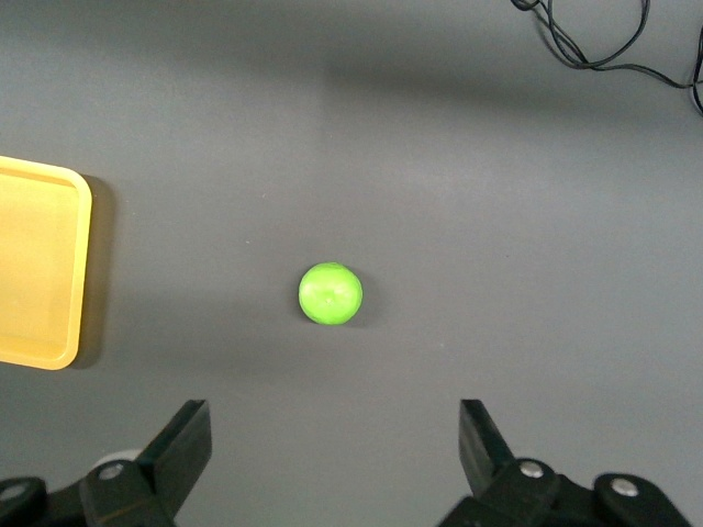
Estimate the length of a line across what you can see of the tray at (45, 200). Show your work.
True size ~ 26.3 cm
Edge pixels: (46, 165), (46, 368)
Size in pixels = 368 - 165 = 203 px
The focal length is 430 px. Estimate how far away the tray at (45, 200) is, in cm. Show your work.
Depth = focal length * true size / size in pixels = 430 * 26.3 / 203 = 55.7 cm
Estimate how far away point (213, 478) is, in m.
0.60
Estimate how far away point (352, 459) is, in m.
0.60
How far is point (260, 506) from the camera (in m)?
0.61
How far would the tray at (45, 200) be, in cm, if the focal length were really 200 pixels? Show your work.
Depth = focal length * true size / size in pixels = 200 * 26.3 / 203 = 25.9 cm
